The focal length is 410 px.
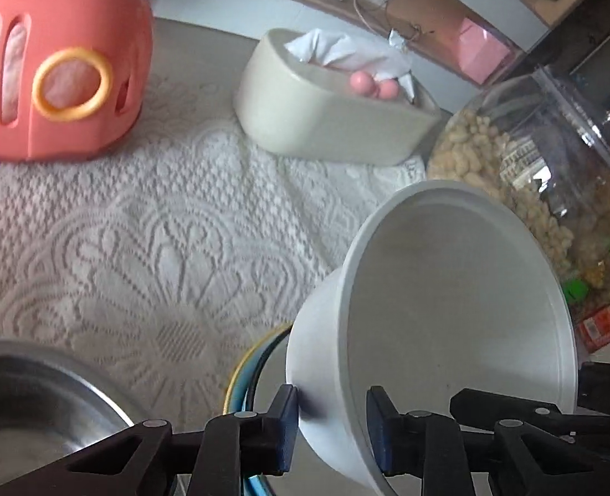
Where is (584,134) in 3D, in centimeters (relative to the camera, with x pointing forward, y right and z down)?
(37.8, 30.7, -13.8)

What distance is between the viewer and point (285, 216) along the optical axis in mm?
391

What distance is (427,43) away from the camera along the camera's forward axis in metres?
1.811

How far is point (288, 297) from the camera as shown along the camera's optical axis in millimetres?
342

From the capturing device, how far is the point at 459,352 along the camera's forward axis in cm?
18.1

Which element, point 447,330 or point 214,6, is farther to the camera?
point 214,6

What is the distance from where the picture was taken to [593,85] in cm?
193.6

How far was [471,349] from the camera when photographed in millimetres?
180

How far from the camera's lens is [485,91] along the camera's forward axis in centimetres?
47.7

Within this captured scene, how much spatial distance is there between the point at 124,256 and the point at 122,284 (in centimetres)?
2.3

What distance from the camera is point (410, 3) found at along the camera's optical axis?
1742mm

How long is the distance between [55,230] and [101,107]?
0.098 meters

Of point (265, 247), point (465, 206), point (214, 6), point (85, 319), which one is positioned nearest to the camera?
point (465, 206)

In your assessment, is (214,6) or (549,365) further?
(214,6)

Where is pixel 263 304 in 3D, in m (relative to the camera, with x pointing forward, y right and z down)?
(0.325, -0.033, 0.044)

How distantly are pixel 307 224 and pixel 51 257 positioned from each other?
0.769ft

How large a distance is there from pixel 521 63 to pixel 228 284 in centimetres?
226.0

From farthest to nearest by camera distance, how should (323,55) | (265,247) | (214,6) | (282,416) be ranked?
(214,6) > (323,55) > (265,247) > (282,416)

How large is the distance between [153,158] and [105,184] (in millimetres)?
57

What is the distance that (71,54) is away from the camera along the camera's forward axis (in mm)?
225

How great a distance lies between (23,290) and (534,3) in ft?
7.758

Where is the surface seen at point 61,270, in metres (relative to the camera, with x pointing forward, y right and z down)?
(0.259, -0.173, 0.011)
